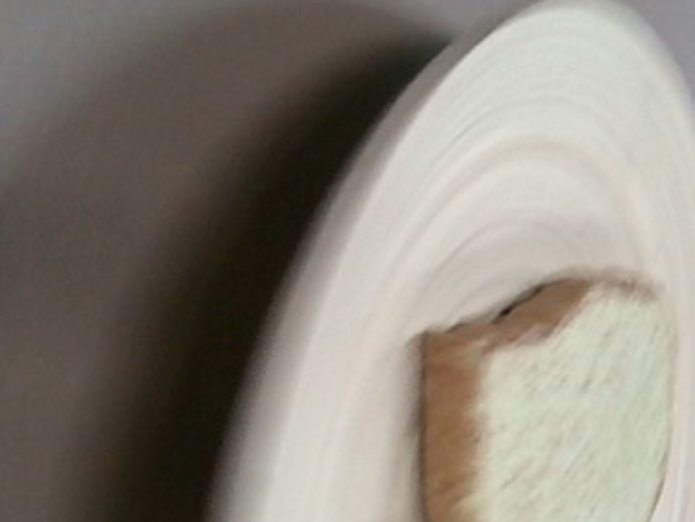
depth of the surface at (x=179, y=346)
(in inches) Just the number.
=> 8.3
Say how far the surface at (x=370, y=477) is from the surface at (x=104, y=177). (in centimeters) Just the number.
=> 9.5
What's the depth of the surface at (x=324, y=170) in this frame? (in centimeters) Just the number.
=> 24.6
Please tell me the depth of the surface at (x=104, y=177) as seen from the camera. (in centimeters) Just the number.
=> 19.5
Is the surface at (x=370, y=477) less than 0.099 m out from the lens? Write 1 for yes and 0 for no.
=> 0
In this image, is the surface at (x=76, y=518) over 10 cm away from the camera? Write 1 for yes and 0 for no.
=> 1
